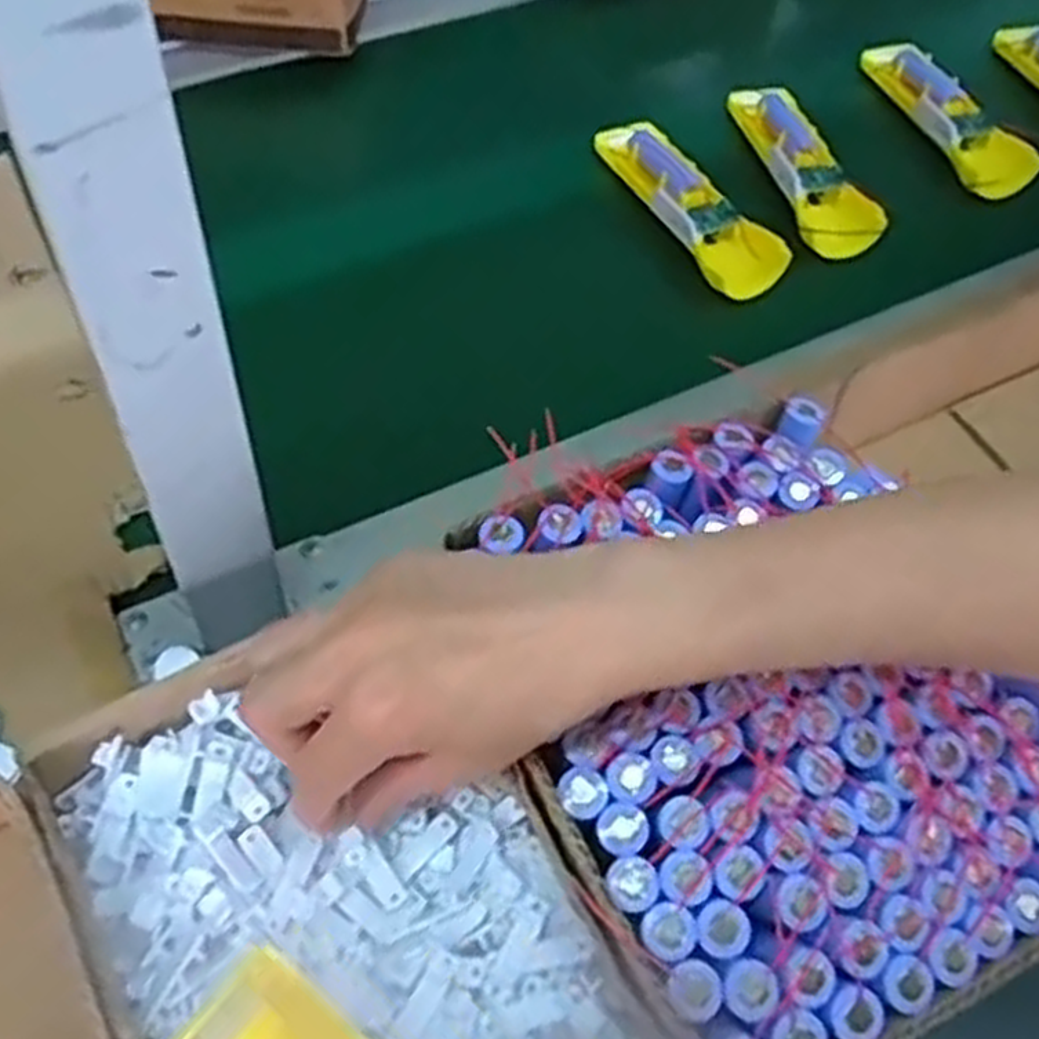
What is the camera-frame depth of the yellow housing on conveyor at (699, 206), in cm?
69.2
